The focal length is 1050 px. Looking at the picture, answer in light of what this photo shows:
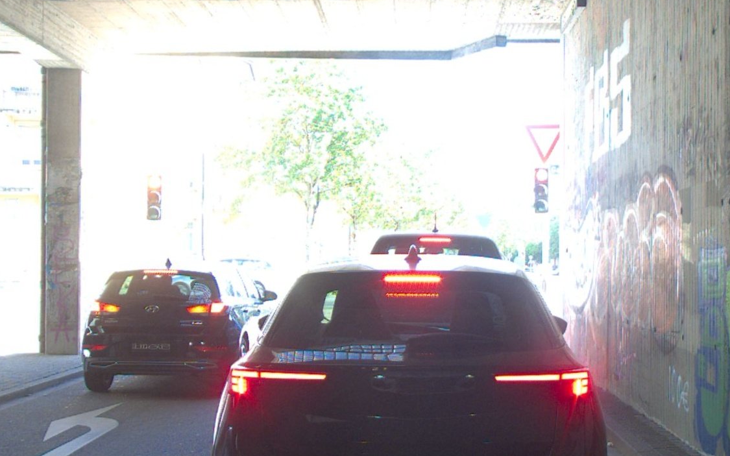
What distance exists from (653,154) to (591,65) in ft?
12.5

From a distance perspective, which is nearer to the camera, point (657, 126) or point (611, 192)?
point (657, 126)

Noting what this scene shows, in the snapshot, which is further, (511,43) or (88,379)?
(511,43)

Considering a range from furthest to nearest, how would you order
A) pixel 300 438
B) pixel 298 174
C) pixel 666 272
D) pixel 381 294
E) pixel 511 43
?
pixel 298 174 > pixel 511 43 > pixel 666 272 > pixel 381 294 > pixel 300 438

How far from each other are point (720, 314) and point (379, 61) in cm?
1111

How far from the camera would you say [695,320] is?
26.7 feet

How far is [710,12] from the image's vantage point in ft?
25.6

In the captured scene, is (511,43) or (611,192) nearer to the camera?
(611,192)

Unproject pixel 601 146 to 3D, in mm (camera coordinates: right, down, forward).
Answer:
(2863, -941, 12560)

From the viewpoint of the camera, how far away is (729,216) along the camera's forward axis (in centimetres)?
729

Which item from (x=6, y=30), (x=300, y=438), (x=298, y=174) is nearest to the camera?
(x=300, y=438)

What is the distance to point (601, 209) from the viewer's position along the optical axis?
41.1 ft

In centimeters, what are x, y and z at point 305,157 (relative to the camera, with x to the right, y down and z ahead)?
(-312, -355, 5589)

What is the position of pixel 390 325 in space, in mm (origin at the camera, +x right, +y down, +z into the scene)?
(139, 503, 5679)

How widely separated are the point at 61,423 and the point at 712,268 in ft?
19.5

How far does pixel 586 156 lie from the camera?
13.6 m

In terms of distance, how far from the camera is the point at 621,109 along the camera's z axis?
1119cm

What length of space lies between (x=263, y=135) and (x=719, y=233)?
54163mm

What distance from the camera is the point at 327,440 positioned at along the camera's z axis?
14.1 ft

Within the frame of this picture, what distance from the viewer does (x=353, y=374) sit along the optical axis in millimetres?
4271

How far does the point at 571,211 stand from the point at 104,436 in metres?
7.94

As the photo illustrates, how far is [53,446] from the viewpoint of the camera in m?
8.78

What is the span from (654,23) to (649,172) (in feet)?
4.38
